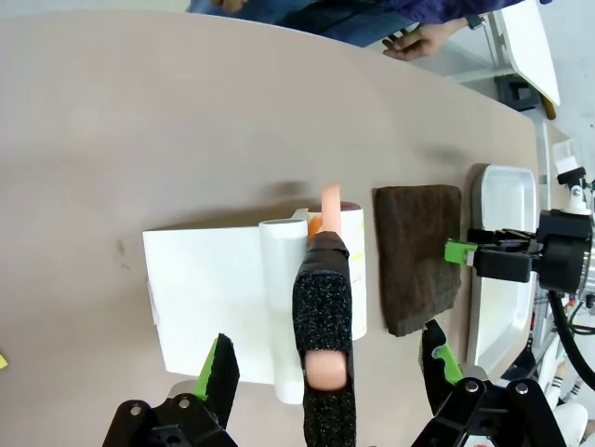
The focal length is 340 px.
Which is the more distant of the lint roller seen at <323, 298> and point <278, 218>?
Point <278, 218>
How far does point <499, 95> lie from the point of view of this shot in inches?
101.6 inches
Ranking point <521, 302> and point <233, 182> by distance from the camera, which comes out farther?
Point <521, 302>
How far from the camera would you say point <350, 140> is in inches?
12.4 inches
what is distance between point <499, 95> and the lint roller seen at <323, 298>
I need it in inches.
131.6 inches
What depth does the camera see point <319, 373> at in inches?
4.5 inches
